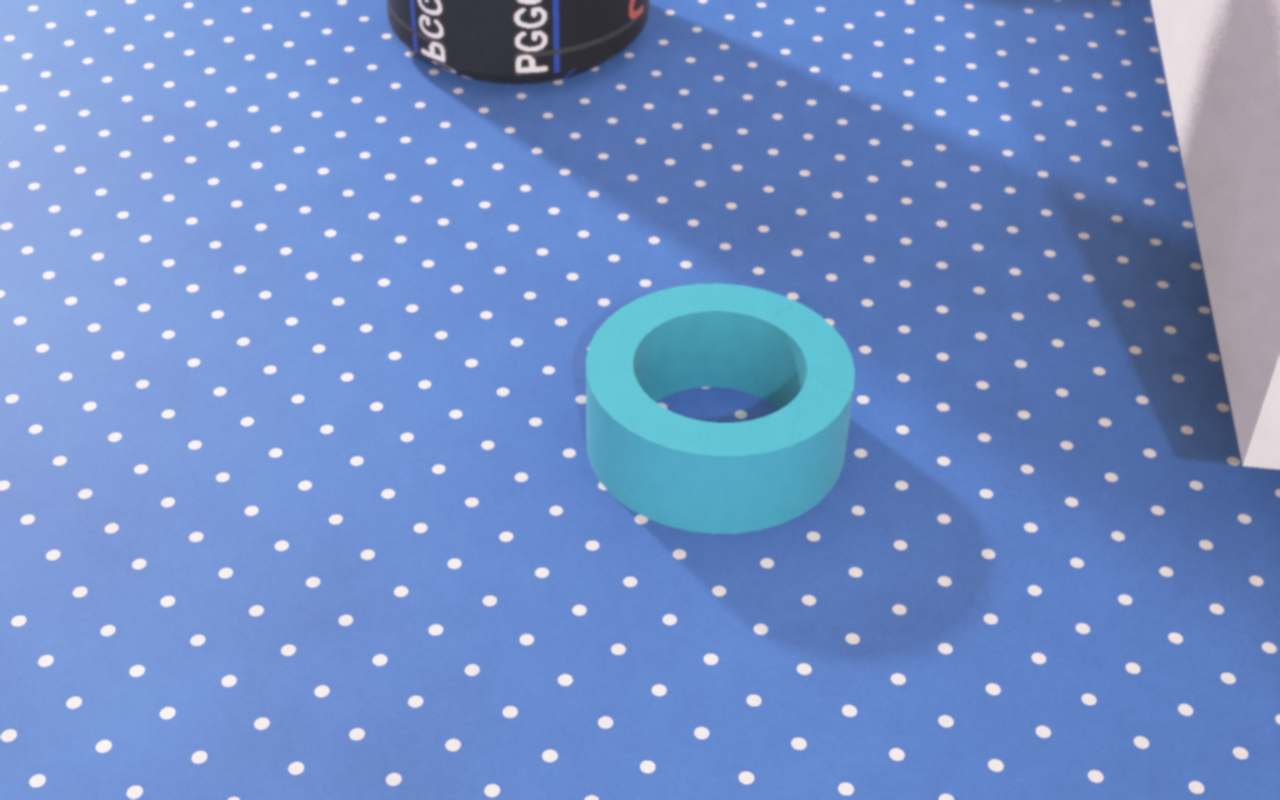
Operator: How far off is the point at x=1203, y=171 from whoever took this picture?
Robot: 35.5cm
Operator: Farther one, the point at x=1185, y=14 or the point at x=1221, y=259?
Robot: The point at x=1185, y=14
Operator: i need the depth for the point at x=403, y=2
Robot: 42.5cm
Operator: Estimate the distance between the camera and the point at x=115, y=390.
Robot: 34.3cm
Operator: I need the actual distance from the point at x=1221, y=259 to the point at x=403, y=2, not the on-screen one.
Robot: 20.3cm
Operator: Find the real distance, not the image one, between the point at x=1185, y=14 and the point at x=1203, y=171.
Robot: 5.1cm
